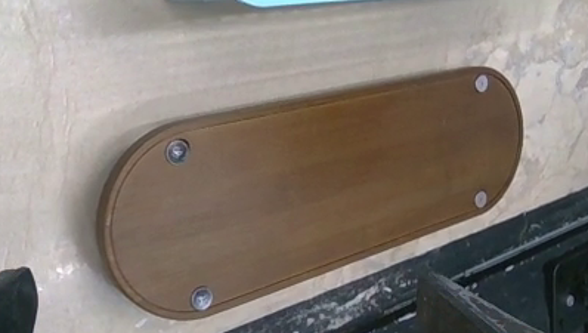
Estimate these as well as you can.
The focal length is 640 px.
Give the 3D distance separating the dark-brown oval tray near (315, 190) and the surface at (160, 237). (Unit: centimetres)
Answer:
roughly 9.6 cm
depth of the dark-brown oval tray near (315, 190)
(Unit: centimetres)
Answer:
roughly 35.7 cm
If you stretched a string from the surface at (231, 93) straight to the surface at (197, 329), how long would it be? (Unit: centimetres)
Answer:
roughly 13.2 cm
